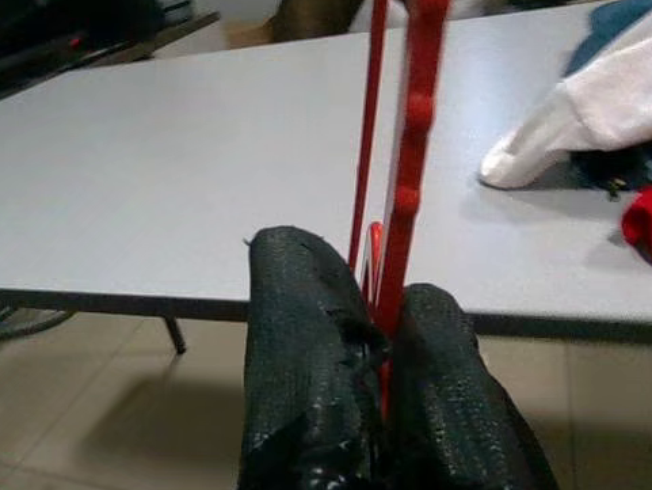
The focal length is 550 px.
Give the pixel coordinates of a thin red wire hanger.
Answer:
(416, 94)

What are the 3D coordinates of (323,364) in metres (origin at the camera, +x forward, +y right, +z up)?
(0.062, 0.000, -0.013)

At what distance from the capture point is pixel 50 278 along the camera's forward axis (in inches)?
12.79

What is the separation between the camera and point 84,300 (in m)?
0.31

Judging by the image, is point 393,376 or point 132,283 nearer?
point 393,376

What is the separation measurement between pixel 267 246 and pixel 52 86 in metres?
0.90

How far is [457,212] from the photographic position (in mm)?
309

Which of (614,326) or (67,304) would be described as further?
(67,304)

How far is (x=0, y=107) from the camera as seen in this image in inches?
30.51

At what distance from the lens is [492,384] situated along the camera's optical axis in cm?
6.8

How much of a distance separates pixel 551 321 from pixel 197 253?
19.3cm

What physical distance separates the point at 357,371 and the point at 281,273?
0.02 meters

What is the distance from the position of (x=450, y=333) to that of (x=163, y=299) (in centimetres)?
23.8

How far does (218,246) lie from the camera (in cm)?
32.5

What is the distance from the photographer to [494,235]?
28.4cm

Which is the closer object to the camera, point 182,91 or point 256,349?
point 256,349

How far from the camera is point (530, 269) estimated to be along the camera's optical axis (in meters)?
0.25

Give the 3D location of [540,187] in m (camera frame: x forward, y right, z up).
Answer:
(0.315, 0.122, 0.032)
